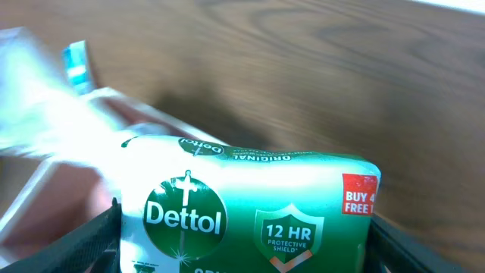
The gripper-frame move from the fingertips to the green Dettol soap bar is 1 mm left, 20 mm up and 14 mm back.
